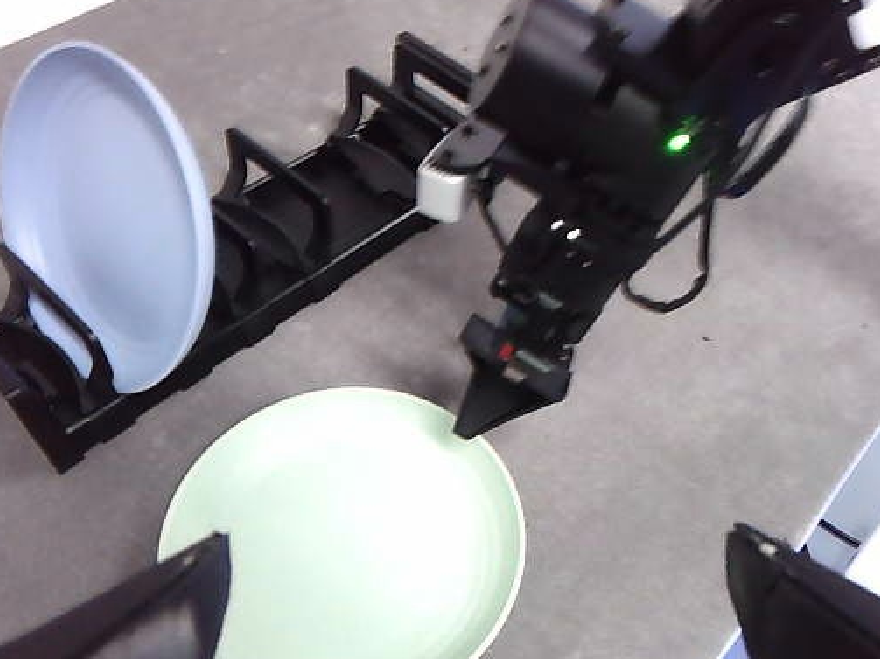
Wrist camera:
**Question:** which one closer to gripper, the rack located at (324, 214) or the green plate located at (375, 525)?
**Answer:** green plate

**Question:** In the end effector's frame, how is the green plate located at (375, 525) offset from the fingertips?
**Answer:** left: 0.062 m, then down: 0.165 m, then forward: 0.298 m

